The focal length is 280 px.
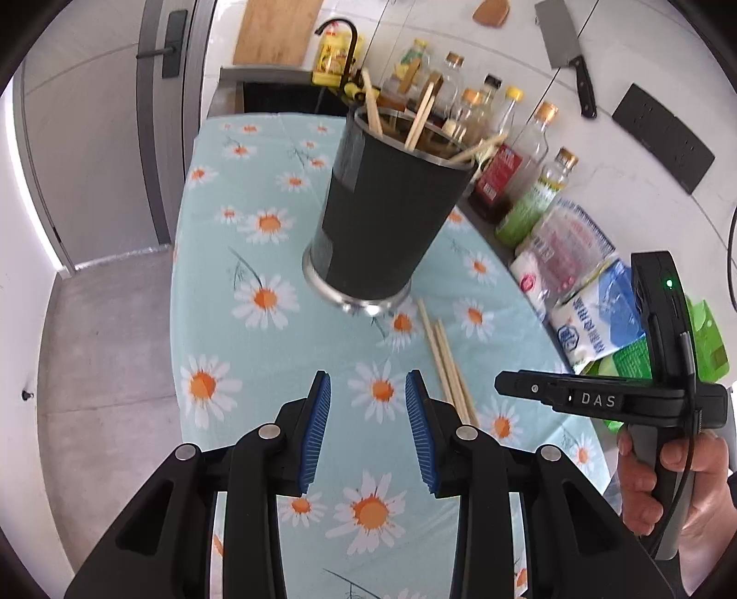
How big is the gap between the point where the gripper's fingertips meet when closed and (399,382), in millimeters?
121

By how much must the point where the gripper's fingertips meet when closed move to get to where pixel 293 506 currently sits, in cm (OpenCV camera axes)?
(-5.4, 10.6, 3.0)

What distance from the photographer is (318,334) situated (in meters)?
0.248

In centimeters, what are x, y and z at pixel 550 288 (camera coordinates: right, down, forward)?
(25.5, -2.8, 34.5)

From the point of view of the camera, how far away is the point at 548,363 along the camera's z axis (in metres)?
0.321

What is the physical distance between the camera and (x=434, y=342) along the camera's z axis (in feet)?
0.913

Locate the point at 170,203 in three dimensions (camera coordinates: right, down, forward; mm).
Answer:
(-920, -480, 1005)

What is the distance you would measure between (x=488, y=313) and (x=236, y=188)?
0.363 m

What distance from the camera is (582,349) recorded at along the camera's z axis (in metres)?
0.313

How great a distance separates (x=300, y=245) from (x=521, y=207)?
1.158 ft

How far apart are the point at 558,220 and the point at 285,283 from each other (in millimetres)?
365

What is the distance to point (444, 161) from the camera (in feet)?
0.525

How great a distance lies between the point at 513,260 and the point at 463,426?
429 millimetres

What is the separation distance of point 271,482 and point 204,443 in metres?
0.148

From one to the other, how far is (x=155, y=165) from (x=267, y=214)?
1.037 metres

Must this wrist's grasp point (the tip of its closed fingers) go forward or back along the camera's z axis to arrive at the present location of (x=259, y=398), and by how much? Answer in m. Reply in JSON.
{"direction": "forward", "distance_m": 0.069}

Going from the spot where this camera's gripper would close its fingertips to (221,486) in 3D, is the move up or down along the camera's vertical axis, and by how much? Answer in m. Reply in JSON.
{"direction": "down", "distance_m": 0.018}

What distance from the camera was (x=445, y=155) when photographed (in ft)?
0.712

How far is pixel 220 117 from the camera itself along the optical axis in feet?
1.450

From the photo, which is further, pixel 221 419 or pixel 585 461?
pixel 585 461

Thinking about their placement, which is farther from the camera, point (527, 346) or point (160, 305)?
point (160, 305)

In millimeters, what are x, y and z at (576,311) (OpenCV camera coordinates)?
(288, 4, 323)

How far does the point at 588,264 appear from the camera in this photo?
28.4 centimetres

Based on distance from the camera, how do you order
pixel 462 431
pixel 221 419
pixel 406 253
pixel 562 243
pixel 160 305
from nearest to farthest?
pixel 462 431, pixel 221 419, pixel 406 253, pixel 562 243, pixel 160 305

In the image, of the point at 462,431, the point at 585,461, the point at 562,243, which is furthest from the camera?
the point at 562,243

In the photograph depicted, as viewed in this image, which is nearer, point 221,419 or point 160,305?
point 221,419

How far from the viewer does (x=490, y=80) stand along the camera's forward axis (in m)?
0.368
